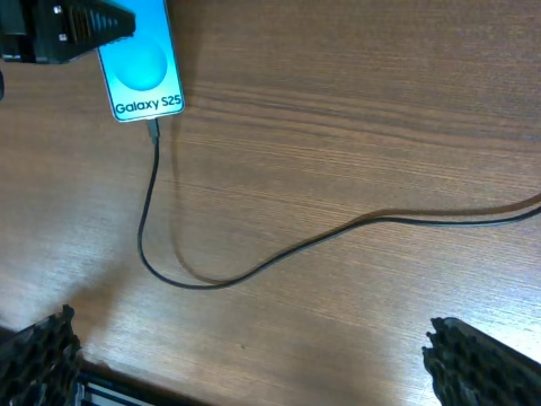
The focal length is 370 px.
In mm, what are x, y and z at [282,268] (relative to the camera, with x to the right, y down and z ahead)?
(11, 66, 368)

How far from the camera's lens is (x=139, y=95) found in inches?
14.02

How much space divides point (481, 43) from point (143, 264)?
0.390 m

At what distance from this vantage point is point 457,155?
315 mm

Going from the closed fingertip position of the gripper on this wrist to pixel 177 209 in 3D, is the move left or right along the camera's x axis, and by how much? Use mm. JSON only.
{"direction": "left", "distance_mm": 96}

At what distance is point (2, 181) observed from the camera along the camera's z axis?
0.458 meters

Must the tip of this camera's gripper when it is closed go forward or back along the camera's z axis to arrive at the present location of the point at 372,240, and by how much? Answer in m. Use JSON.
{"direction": "forward", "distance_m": 0.247}

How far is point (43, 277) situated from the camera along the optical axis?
0.456 metres

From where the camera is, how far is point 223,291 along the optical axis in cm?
38.8

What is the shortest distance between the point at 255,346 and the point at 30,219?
12.80 inches

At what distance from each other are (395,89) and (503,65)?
8.2 centimetres

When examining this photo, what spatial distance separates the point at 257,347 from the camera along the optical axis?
1.265 feet

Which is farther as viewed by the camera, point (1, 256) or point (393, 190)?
point (1, 256)

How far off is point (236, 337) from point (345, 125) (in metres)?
0.245

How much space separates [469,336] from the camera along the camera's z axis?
0.265 ft

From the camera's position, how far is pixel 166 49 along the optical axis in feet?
1.159

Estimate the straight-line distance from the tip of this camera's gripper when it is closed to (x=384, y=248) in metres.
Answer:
0.268

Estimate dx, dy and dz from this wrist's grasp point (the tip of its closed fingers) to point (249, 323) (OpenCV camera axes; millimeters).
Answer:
(-18, 92, 290)

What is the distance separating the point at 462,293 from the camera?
1.071 feet

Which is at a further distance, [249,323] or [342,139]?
[249,323]

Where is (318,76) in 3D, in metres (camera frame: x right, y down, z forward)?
(0.044, -0.117, 0.339)

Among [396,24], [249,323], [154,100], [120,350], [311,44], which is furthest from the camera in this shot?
[120,350]

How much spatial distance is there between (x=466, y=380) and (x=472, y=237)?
0.889 feet

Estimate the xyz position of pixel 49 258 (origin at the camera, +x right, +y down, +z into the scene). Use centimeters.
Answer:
(-28.2, 7.1, 45.0)

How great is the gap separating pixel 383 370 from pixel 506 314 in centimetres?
11.8

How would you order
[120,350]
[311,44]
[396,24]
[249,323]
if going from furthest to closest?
[120,350] → [249,323] → [311,44] → [396,24]

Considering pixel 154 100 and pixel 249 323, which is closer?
pixel 154 100
